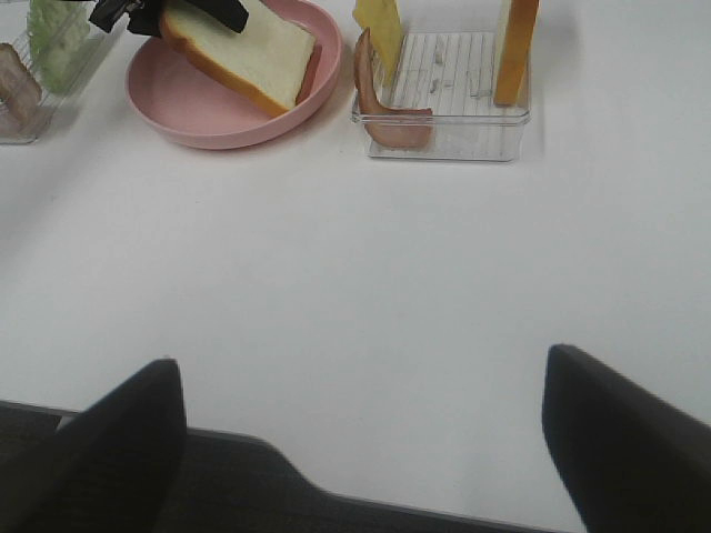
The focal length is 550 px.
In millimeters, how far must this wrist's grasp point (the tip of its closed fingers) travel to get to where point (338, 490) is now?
221

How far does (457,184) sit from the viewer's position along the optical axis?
43.2 centimetres

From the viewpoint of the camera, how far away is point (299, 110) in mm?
469

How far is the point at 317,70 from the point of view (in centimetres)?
52.7

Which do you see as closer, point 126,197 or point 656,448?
point 656,448

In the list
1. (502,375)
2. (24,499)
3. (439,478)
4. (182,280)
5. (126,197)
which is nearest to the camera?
(24,499)

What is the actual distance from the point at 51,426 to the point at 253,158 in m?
0.250

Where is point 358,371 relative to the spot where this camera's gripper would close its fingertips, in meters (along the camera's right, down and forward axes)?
(0.001, 0.048, 0.232)

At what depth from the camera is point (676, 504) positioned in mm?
76

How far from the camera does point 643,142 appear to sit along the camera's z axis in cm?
43.0

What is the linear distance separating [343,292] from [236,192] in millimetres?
137

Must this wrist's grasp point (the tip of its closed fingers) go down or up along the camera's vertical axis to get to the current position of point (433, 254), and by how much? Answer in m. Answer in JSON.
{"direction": "up", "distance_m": 0.025}

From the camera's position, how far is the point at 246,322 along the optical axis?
384 millimetres

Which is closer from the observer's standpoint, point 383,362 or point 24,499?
point 24,499

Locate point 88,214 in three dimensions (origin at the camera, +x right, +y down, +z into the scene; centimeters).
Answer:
(-22.2, -2.6, 46.5)

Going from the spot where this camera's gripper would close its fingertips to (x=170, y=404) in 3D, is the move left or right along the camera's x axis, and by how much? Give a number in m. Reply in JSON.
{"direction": "left", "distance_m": 0.037}

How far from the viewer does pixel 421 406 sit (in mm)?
334

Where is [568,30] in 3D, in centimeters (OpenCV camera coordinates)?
(19.7, -20.1, 52.2)

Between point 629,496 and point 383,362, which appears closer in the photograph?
point 629,496

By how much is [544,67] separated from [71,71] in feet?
1.522

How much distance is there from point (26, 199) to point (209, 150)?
0.162 m

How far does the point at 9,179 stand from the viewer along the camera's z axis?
1.652 feet

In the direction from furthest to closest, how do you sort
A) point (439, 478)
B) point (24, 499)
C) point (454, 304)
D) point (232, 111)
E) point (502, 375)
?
point (232, 111), point (454, 304), point (502, 375), point (439, 478), point (24, 499)

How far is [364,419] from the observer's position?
335mm

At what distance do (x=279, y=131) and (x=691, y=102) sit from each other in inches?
13.16

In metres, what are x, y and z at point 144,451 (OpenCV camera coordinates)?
(-0.037, 0.036, 0.099)

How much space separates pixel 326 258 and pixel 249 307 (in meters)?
0.065
